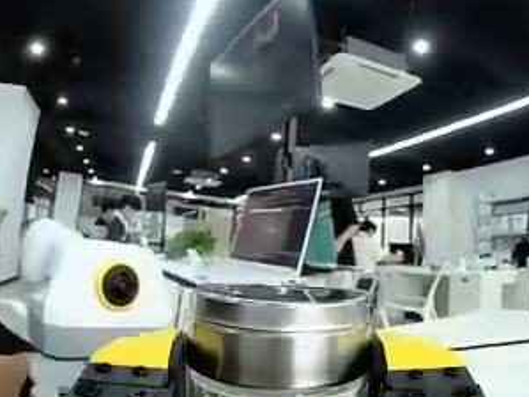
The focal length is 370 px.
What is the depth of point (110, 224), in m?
3.59
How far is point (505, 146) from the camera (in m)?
4.95
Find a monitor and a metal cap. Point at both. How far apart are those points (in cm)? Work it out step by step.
Monitor: pixel (275, 224), depth ≈ 95.6 cm
Metal cap: pixel (259, 335), depth ≈ 8.3 cm
Offset across the image ≈ 10.9 cm
Depth offset = 95.6 − 8.3 = 87.3 cm
Total distance = √(offset across the image² + depth offset²) = √(10.9² + 87.3²) = 88.0 cm
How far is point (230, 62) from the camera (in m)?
1.16
